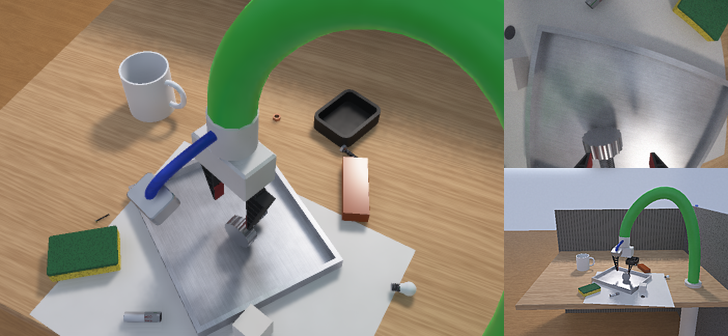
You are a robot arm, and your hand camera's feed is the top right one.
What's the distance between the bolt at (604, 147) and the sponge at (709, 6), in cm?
It's about 20.5 centimeters.
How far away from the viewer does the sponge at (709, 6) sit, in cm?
That's 15.1 centimeters.
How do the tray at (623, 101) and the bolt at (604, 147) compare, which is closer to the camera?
Going with the bolt.
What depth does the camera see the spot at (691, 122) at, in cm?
Estimated at 20.3 centimeters.
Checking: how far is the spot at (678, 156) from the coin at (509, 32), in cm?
Close to 31.2 centimeters.
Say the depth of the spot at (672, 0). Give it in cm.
The spot at (672, 0) sits about 17.3 centimeters away.
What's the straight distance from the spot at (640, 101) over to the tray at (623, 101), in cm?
Approximately 2.1 centimeters.
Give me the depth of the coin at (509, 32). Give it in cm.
Approximately 17.8 centimeters.
